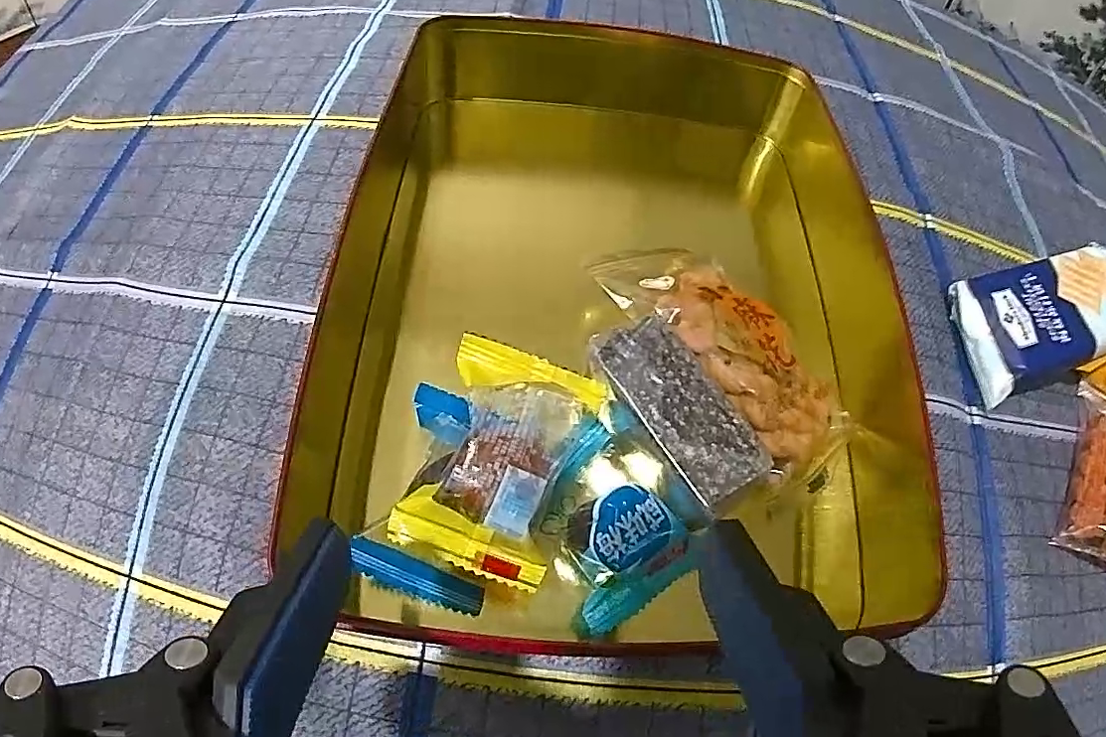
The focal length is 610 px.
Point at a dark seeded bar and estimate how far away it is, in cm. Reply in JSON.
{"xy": [717, 455], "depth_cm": 15.8}
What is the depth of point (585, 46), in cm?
24.0
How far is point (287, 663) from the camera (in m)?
0.077
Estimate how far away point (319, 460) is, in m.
0.161
